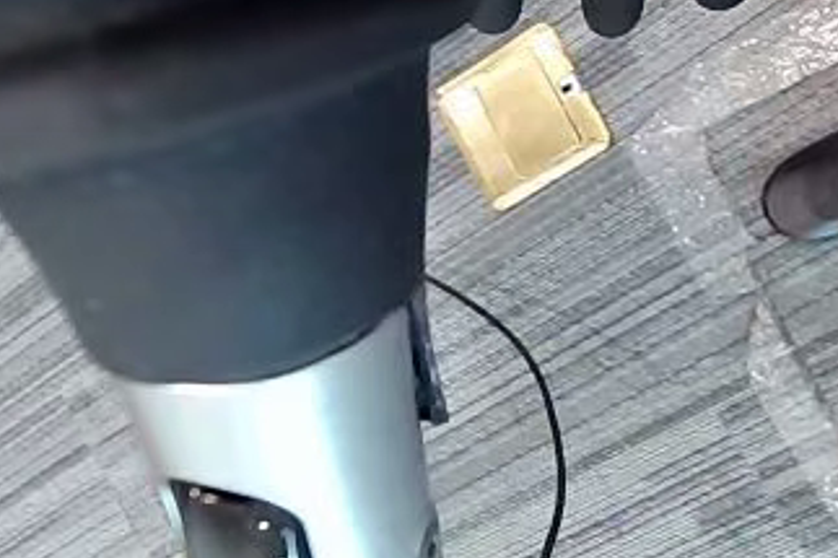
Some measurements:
Teleop here, how wide is the brass floor plate so I can set the jaws (inches)?
About 4.3 inches.
